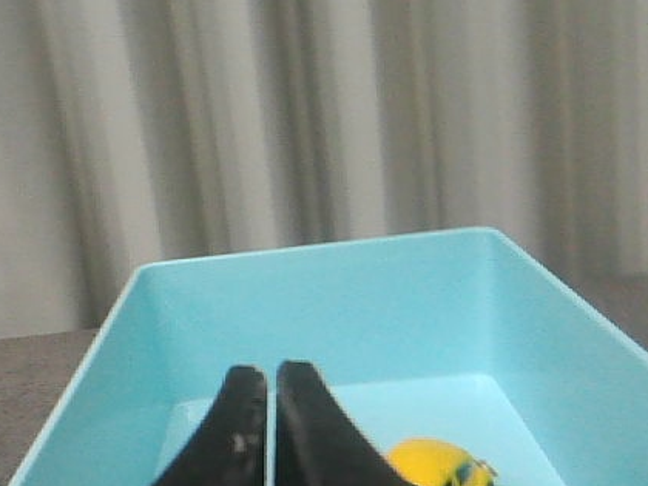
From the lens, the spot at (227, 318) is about 19.4 in away.
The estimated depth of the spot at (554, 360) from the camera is 15.3 in.
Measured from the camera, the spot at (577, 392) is 14.3 in away.
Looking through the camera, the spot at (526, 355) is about 16.9 in away.
